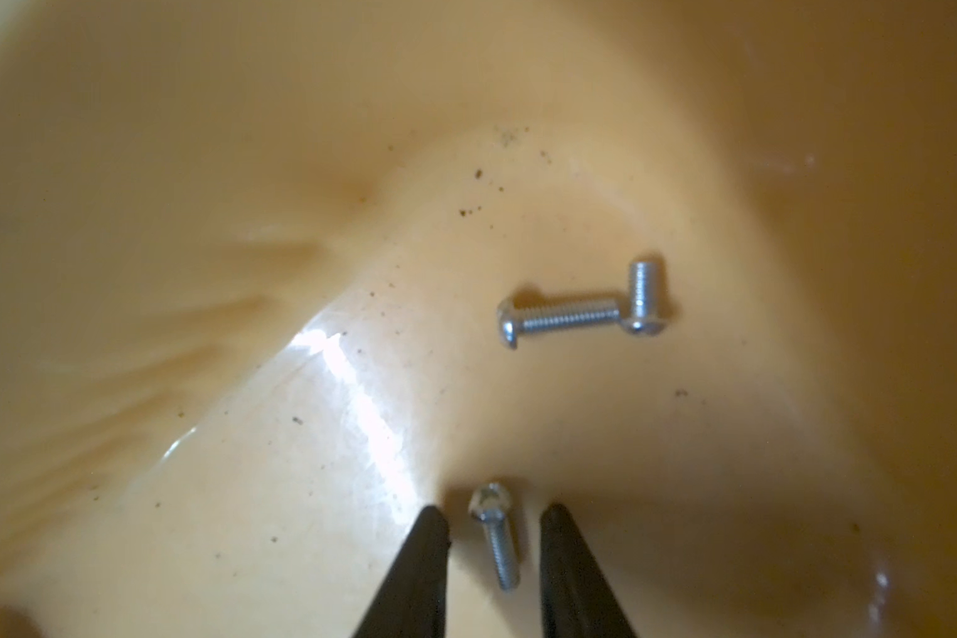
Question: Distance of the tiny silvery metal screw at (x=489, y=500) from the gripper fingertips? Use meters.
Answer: 0.011 m

